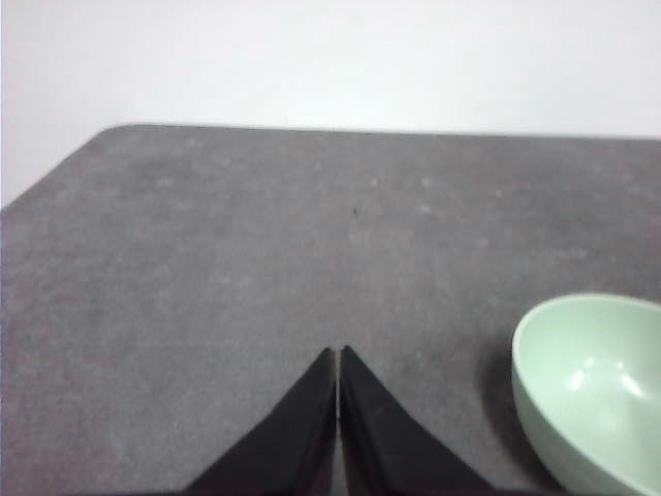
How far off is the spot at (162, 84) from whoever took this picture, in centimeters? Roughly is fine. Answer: 67
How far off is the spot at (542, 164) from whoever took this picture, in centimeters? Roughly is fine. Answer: 62
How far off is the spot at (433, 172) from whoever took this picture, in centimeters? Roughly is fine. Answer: 58
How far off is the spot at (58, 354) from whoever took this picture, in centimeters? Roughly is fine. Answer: 29
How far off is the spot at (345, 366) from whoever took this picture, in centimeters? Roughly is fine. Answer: 11
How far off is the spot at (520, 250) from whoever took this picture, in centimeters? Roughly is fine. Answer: 43
